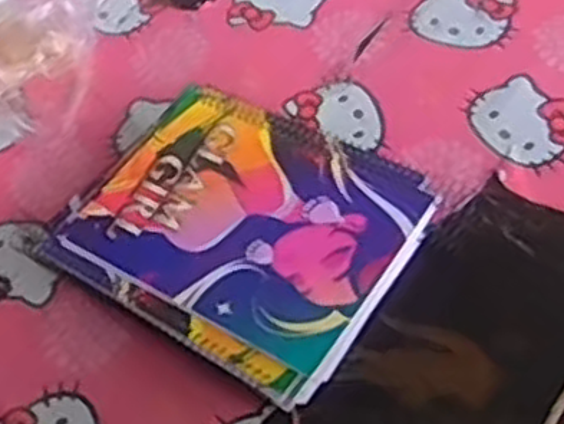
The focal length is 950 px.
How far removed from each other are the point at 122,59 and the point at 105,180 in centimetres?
17.6

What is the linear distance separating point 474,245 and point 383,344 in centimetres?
9.8

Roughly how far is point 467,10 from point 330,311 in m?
0.342

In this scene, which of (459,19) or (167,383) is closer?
(167,383)

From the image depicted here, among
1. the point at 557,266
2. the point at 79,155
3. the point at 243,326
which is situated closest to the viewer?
the point at 243,326

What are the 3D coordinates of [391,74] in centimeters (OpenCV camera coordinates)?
(8.7, -10.9, 74.7)

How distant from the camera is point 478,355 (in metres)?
0.599

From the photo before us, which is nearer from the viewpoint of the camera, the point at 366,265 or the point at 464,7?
the point at 366,265

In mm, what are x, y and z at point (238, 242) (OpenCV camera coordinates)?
(-27, 19, 603)

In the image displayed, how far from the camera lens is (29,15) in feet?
2.409

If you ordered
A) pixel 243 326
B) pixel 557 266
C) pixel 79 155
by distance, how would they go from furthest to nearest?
pixel 79 155, pixel 557 266, pixel 243 326

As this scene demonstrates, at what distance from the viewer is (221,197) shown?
0.625 meters

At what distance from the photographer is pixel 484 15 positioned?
0.783m

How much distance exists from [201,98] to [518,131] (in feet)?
0.774

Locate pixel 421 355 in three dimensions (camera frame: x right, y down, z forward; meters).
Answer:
(0.087, 0.090, 0.601)

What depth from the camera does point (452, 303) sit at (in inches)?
24.41

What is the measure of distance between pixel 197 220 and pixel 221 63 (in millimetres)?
210

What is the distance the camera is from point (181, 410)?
0.595 m

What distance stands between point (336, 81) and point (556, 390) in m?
0.298

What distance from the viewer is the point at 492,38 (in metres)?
0.769

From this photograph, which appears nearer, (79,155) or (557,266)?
(557,266)

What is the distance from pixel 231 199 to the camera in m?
0.623

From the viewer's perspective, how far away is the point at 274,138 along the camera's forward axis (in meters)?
0.647
